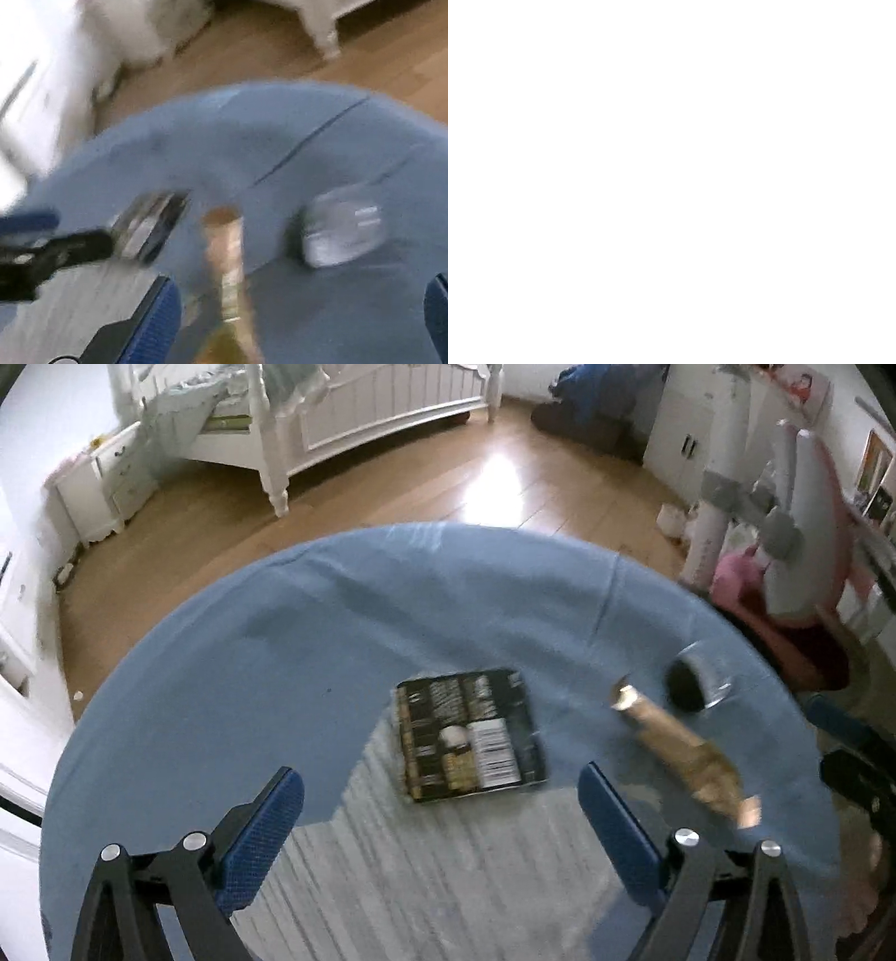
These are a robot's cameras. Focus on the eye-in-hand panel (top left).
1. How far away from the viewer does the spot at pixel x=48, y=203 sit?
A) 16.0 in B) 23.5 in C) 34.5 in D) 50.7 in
A
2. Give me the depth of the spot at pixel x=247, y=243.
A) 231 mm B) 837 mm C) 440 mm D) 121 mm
A
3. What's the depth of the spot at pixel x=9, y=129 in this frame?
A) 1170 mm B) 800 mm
A
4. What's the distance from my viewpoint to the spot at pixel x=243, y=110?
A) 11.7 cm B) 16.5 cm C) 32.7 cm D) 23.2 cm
C
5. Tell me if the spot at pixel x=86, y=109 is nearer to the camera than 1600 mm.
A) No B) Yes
A
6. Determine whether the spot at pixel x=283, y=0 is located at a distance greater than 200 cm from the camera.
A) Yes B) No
B
